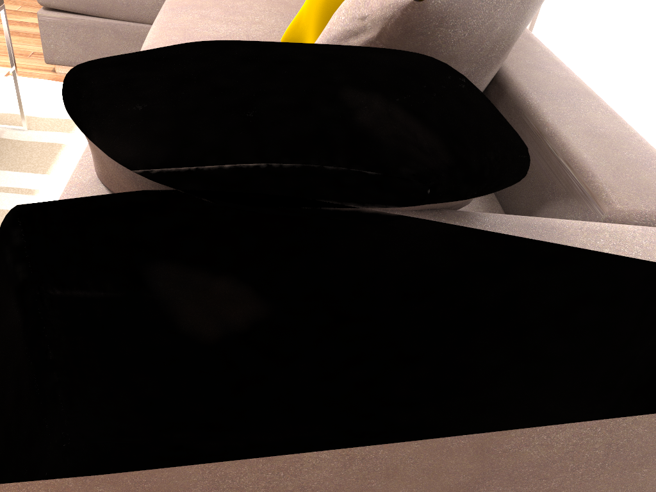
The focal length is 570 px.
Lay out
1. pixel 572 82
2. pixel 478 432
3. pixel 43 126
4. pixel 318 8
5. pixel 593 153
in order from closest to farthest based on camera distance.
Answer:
pixel 593 153 < pixel 478 432 < pixel 572 82 < pixel 318 8 < pixel 43 126

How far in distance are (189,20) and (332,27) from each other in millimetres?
1067

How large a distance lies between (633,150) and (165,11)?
1653 millimetres

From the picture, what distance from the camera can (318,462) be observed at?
2.91 feet

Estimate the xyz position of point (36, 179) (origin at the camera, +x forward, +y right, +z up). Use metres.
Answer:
(2.08, -1.07, 0.24)

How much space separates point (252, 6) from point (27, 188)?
1070 millimetres

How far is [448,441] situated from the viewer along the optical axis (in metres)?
0.87

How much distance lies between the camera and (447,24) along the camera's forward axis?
100cm

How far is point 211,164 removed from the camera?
4.07 feet

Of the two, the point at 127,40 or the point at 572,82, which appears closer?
the point at 572,82

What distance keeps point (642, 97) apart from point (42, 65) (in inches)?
105

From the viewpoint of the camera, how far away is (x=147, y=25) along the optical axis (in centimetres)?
267

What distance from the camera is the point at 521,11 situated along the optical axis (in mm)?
1166

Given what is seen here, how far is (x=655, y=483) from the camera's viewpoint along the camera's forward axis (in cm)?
101

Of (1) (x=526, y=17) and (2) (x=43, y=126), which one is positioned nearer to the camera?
(1) (x=526, y=17)

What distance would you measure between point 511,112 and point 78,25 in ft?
7.09

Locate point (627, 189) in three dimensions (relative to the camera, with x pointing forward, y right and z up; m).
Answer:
(1.05, 0.55, 0.10)

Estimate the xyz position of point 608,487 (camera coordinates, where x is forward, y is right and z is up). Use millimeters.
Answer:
(1000, 493, -424)

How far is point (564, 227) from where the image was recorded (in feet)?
2.98

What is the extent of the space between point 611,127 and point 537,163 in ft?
0.67

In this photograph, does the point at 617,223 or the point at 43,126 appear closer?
the point at 617,223

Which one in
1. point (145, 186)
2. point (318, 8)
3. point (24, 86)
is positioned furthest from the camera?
point (24, 86)

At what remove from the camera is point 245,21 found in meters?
2.04
